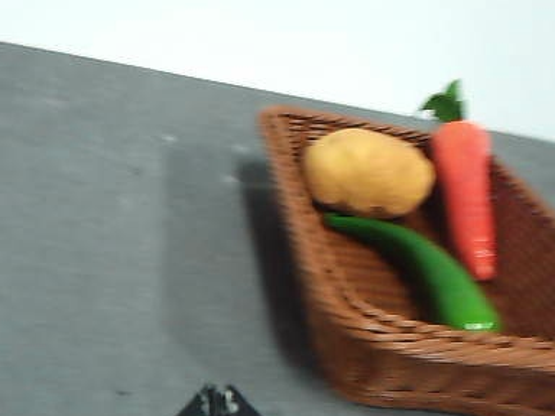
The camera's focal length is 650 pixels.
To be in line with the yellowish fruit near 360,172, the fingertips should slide 9.9 centimeters right.
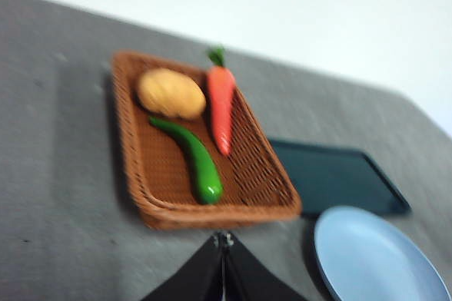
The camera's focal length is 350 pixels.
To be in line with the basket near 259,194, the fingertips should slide 4.5 centimeters right.
